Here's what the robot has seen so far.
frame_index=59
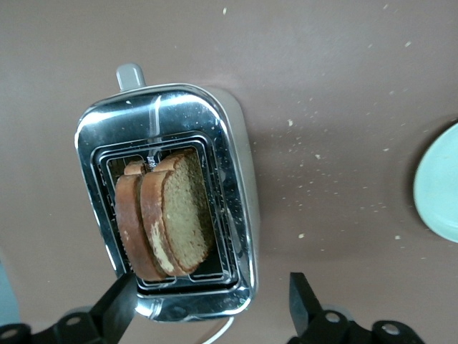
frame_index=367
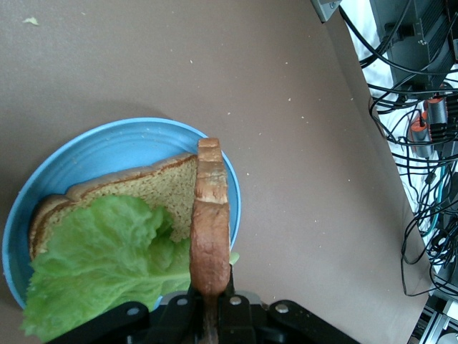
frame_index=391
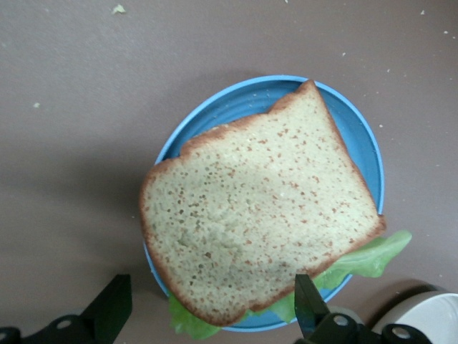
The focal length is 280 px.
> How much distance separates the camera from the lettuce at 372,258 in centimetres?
I'd say 20.2 cm.
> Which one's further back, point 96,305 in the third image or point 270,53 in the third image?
Point 270,53 in the third image.
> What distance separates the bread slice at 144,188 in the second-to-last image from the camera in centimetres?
It's 23.1 cm away.
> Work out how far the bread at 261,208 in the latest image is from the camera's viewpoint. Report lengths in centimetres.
It's about 18.0 cm away.
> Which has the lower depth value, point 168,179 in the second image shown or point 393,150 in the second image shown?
That's point 168,179 in the second image shown.
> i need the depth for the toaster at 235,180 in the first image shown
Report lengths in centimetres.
The toaster at 235,180 in the first image shown sits about 25.5 cm away.
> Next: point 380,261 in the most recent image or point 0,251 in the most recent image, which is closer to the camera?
Looks like point 0,251 in the most recent image.
